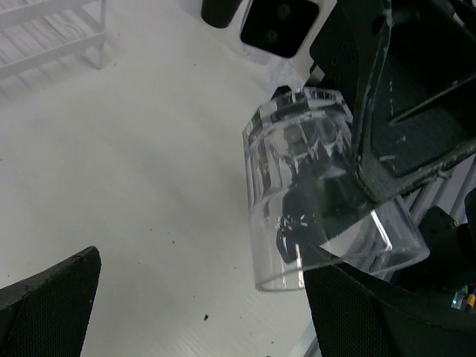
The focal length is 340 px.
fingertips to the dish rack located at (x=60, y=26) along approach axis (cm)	38.6
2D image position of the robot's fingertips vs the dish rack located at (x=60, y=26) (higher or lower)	lower
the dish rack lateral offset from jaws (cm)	left: 18.2
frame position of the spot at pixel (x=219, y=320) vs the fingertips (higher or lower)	lower
